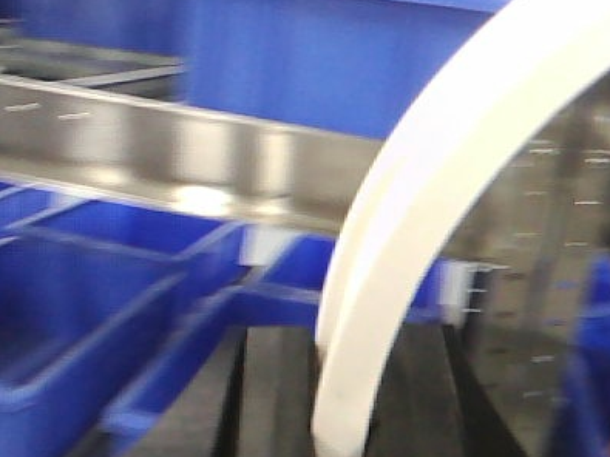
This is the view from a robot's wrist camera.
Operator: The surface at (431, 419) is how far from the camera (mm)? Format: JSON
Robot: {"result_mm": 90}
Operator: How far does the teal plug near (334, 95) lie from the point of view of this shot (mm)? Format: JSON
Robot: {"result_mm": null}
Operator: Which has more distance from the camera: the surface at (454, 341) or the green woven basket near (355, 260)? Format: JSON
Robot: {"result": null}
